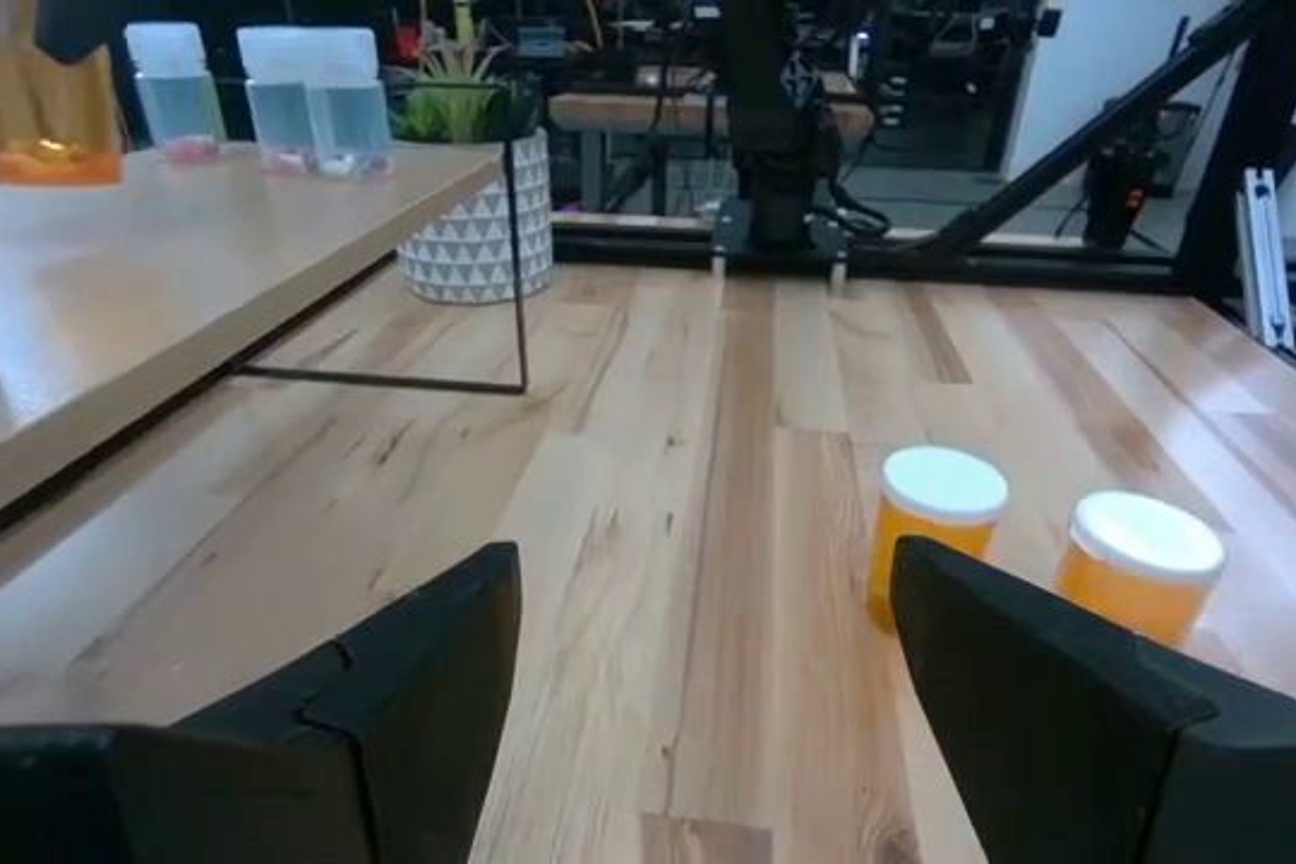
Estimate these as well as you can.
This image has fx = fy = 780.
Prompt: If the potted plant tows the white cap at column 944, row 483 behind it, which way is the pair heading in the image, left or right?
Response: Left.

Prompt: Which would a lidar pulse from the camera bounce back from later: the potted plant or the white cap at column 944, row 483?
Response: The potted plant.

Prompt: In the camera's image, would moving the white cap at column 944, row 483 straight to the left head it toward the potted plant?
Response: Yes.

